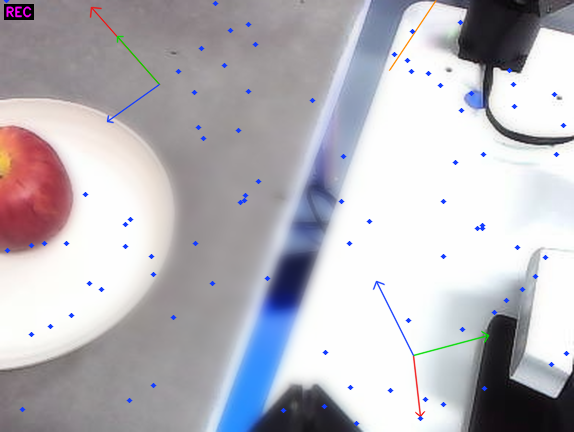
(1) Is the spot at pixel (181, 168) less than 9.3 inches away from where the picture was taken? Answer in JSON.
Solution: {"value": false}
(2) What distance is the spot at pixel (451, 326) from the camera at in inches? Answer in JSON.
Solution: {"value_in": 17.2}
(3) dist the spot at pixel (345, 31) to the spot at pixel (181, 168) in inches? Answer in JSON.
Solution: {"value_in": 7.7}
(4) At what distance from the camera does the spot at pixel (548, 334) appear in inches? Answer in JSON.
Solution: {"value_in": 12.9}
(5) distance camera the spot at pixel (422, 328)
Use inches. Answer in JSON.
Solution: {"value_in": 17.2}
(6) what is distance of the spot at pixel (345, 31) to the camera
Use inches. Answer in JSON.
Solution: {"value_in": 22.7}
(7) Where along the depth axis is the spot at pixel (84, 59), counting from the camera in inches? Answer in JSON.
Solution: {"value_in": 21.3}
